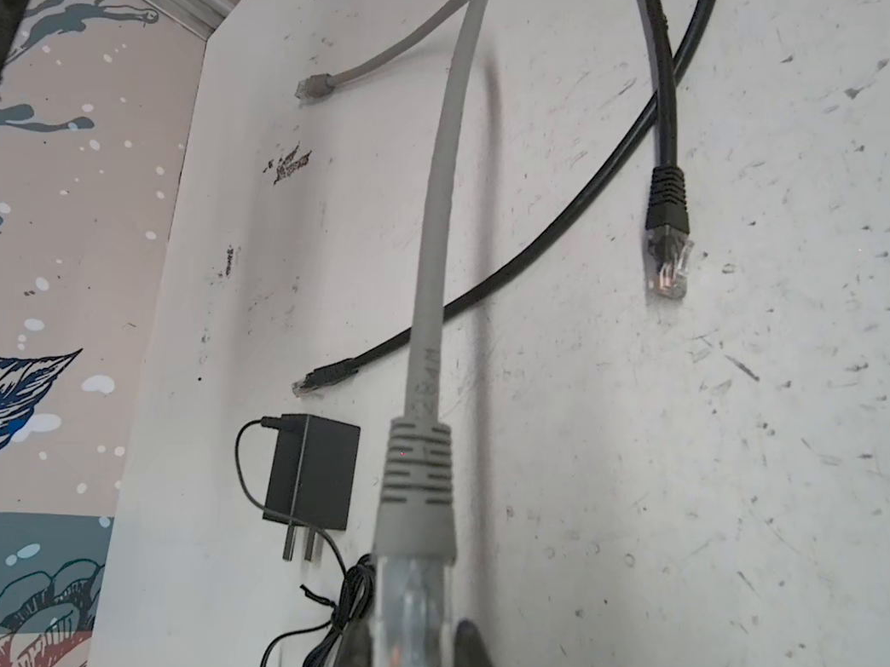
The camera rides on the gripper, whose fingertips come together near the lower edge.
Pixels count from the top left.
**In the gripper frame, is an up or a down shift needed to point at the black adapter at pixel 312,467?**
down

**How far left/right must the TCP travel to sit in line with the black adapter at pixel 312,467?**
left: 1.7 in

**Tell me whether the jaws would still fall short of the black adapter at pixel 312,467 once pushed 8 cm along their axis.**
yes

